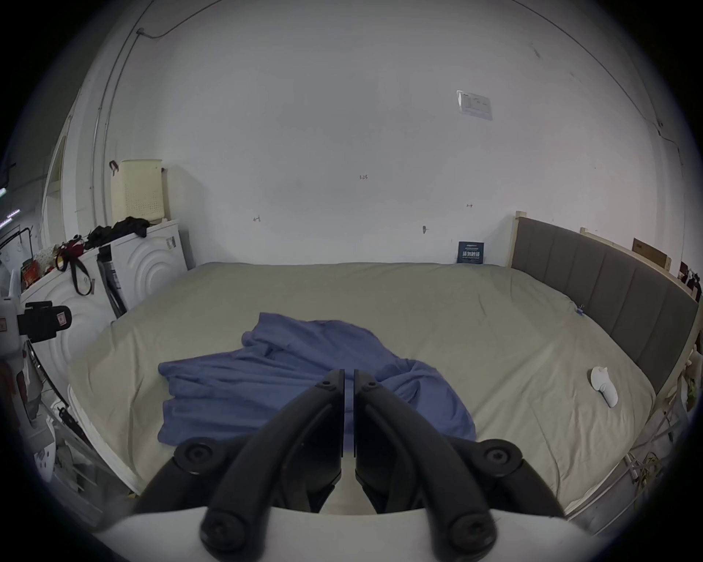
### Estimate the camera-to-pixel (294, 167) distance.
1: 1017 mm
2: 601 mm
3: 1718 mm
1

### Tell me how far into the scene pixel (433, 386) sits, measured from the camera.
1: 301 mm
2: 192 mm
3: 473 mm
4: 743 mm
1

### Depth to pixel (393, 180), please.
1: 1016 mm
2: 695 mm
1

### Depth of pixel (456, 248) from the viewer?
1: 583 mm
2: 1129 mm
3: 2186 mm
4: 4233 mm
2

